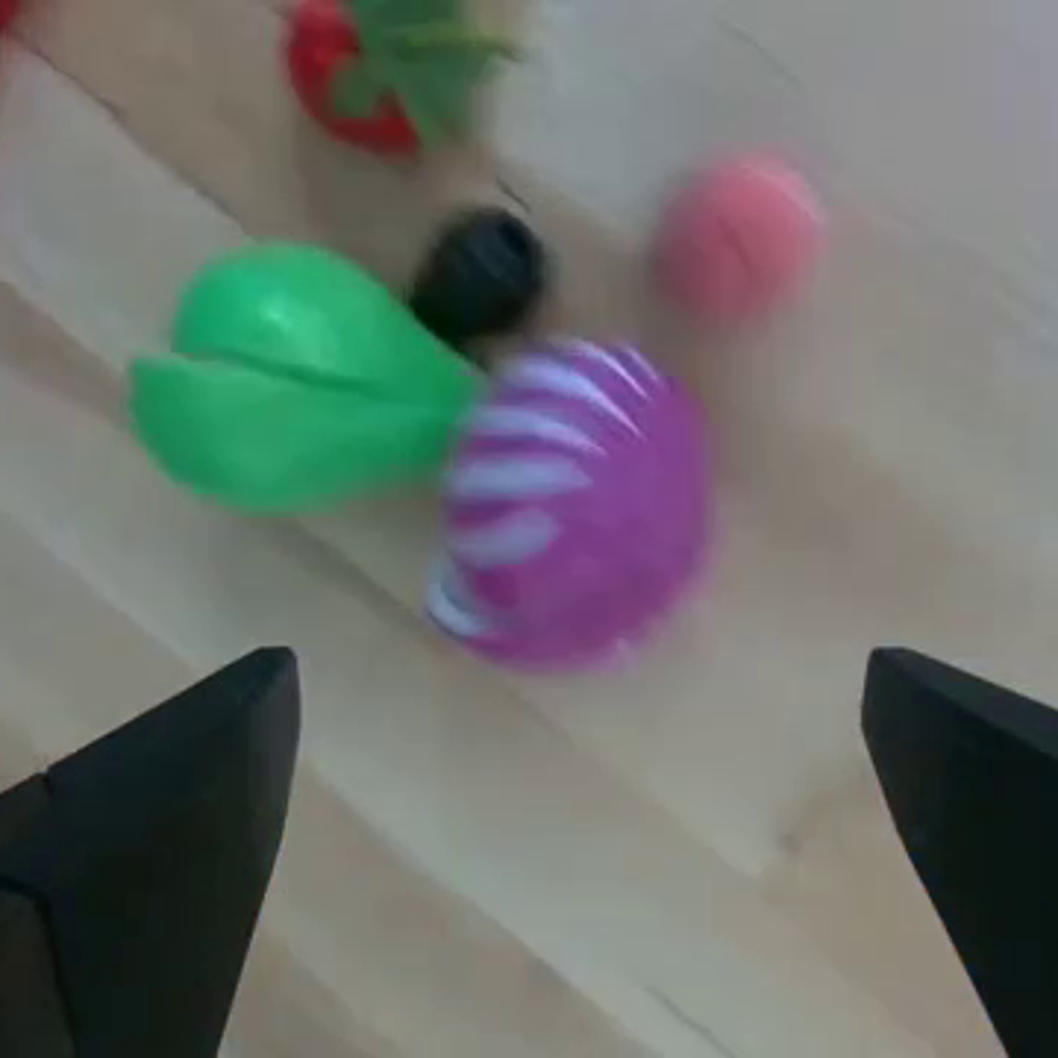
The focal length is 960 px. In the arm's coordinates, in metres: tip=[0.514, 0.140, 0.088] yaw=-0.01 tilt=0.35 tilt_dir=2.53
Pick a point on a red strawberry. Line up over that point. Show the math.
Red strawberry: at (377, 60)
Where the gripper would land: (672, 595)
Gap right in the picture ≈ -0.055 m
Gap up in the picture ≈ 0.089 m
Picture right, in the arm's axes = (cos(yaw), sin(yaw)) = (cos(-0.01), sin(-0.01)) = (1.000, -0.010)
Picture up, in the arm's axes = (-sin(yaw), cos(yaw)) = (0.010, 1.000)
Move = gap right × picture right + gap up × picture up = -0.055 × (1.000, -0.010) + 0.089 × (0.010, 1.000) = (-0.054, 0.090) m
Target = tip + move = (0.514, 0.140) + (-0.054, 0.090) = (0.460, 0.230) m
Length of the move = √((-0.054)² + 0.090²) = 0.105 m
Already lined up (within 0.02 m)? 0.105 ≥ 0.02, so no
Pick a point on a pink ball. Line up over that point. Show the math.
Pink ball: at (736, 236)
Where the gripper would land: (672, 595)
Gap right in the picture ≈ 0.007 m
Gap up in the picture ≈ 0.058 m
Picture right, in the arm's axes = (cos(yaw), sin(yaw)) = (cos(-0.01), sin(-0.01)) = (1.000, -0.010)
Picture up, in the arm's axes = (-sin(yaw), cos(yaw)) = (0.010, 1.000)
Move = gap right × picture right + gap up × picture up = 0.007 × (1.000, -0.010) + 0.058 × (0.010, 1.000) = (0.008, 0.058) m
Target = tip + move = (0.514, 0.140) + (0.008, 0.058) = (0.522, 0.198) m
Length of the move = √(0.008² + 0.058²) = 0.059 m
Already lined up (within 0.02 m)? 0.059 ≥ 0.02, so no
